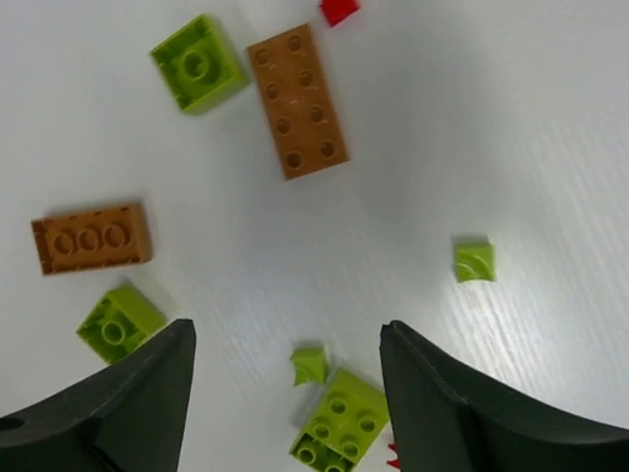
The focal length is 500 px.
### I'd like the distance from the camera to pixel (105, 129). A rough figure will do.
10 inches

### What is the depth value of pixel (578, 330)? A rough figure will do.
9 inches

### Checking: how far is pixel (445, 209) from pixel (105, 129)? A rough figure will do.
7 inches

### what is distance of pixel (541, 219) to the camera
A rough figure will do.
9 inches

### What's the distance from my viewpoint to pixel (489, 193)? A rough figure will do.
9 inches

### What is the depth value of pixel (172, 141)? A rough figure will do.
10 inches

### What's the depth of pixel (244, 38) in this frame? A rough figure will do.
9 inches

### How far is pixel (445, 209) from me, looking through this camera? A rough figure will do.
9 inches

